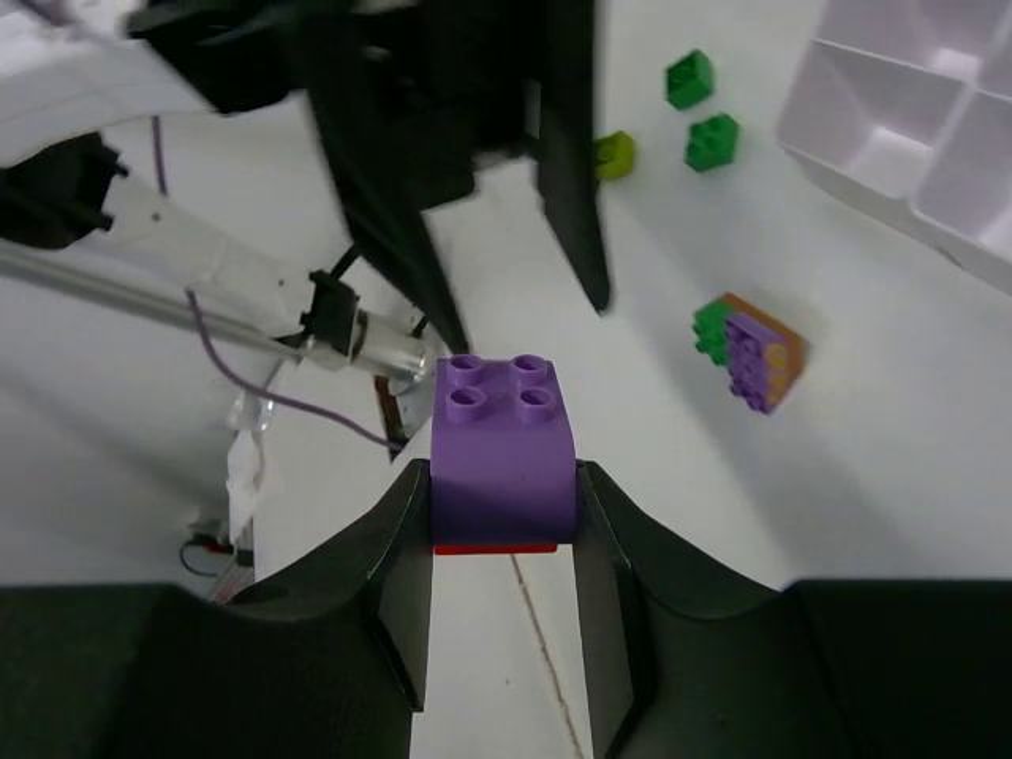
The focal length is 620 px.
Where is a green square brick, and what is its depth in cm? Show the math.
Location: (690, 75)
Endpoints: (666, 97), (712, 66)
Size in pixels = √((712 − 666)² + (97 − 66)²) = 55 px
True size ≈ 4.1 cm
Distance = focal length × true size ÷ size in pixels = 620 × 4.1 ÷ 55 = 46.2 cm
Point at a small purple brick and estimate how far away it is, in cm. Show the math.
Location: (503, 451)
Endpoints: (432, 450), (574, 450)
Size in pixels = 574 − 432 = 142 px
True size ≈ 3.1 cm
Distance = focal length × true size ÷ size in pixels = 620 × 3.1 ÷ 142 = 13.5 cm
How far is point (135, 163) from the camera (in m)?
0.769
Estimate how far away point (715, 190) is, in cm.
46.1
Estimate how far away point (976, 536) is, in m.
0.288
